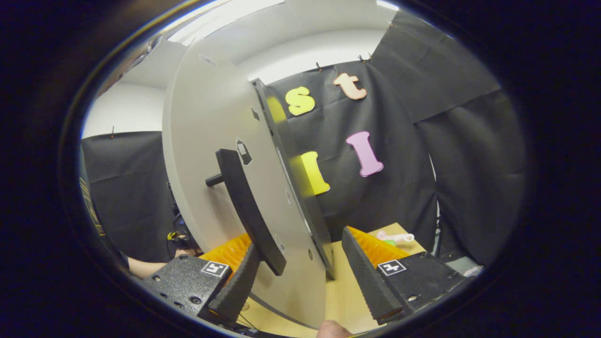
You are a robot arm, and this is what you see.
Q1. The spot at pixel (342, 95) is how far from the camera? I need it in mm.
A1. About 853 mm.

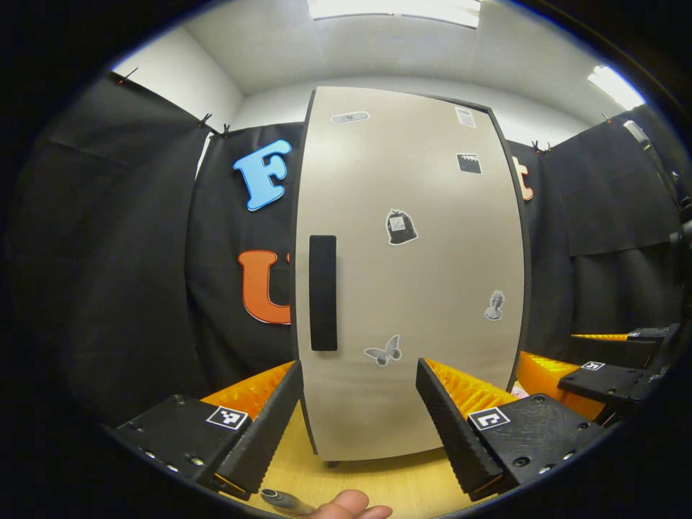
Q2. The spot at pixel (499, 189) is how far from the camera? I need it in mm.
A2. About 310 mm.

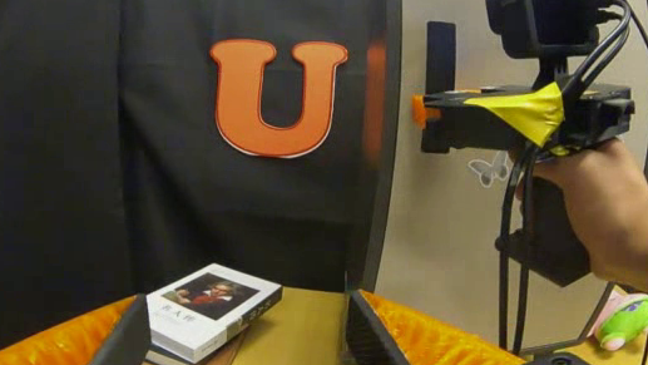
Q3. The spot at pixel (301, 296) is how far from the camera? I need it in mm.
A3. About 884 mm.

